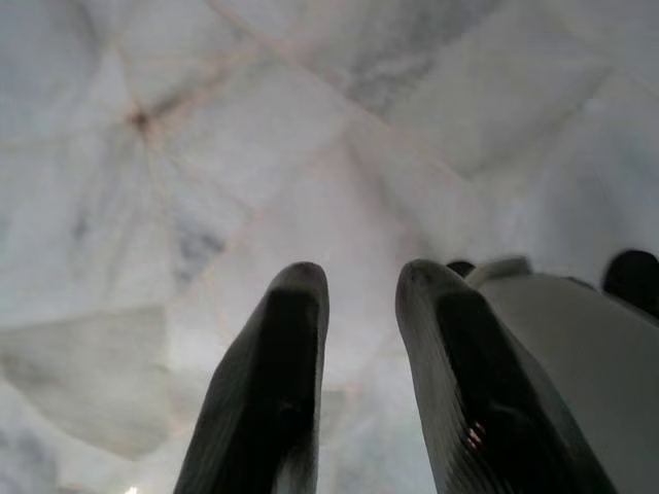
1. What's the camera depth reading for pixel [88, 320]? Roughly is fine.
~765 millimetres
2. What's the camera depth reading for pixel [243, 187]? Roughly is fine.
~674 millimetres
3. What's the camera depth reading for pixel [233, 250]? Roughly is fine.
~679 millimetres
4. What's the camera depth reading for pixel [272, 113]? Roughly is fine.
~661 millimetres
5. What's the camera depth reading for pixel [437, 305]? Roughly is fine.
~73 millimetres
